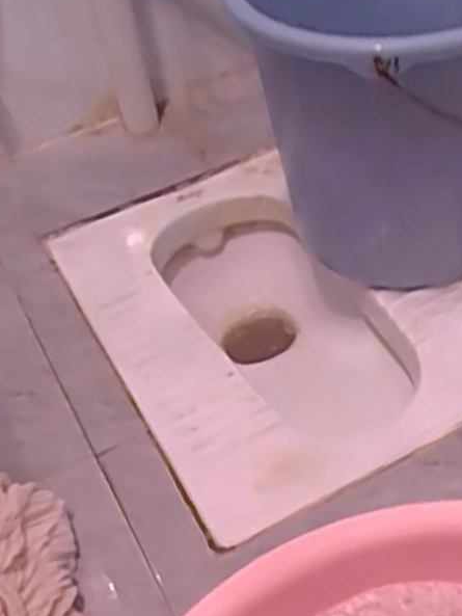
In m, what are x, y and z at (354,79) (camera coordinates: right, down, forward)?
(0.102, -0.188, 0.655)

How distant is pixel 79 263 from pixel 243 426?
1.158 feet

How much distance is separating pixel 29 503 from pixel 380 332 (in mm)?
411

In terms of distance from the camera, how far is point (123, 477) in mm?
752

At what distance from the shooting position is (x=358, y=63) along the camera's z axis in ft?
2.08

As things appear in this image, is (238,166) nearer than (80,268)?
No

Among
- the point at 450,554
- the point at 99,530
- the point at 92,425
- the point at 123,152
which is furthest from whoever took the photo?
the point at 123,152

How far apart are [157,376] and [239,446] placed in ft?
0.45

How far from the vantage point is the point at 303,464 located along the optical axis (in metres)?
0.73

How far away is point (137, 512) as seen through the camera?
2.322 feet

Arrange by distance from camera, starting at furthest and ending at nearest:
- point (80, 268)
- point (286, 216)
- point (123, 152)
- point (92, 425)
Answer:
point (123, 152) → point (286, 216) → point (80, 268) → point (92, 425)

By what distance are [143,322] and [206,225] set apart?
0.730 ft

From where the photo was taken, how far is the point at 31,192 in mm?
1156

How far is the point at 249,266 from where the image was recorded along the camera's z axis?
110.5cm

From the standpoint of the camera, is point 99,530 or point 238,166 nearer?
point 99,530

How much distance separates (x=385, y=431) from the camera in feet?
2.44

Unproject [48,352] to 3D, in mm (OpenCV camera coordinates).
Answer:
(-207, 52, 913)

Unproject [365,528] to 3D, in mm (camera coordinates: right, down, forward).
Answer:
(83, 136, 476)

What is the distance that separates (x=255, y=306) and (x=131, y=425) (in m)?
0.35

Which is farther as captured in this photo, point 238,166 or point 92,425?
point 238,166

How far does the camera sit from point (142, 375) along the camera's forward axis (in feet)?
2.82

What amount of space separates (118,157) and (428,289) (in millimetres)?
561

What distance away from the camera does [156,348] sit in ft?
2.87
